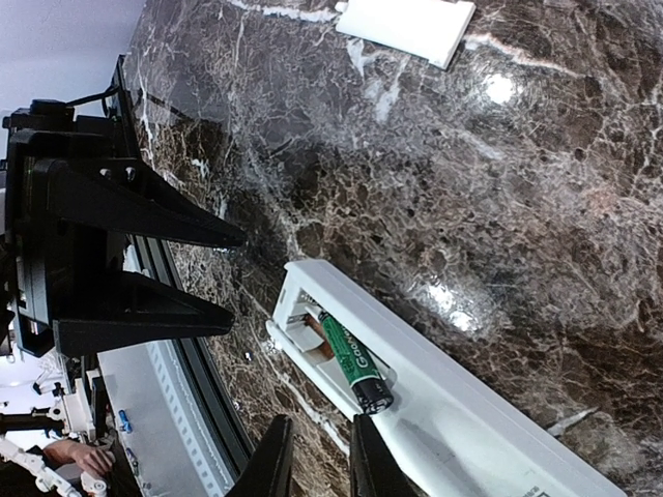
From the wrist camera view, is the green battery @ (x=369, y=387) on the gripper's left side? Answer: No.
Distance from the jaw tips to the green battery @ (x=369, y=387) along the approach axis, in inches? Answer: 0.4 in.
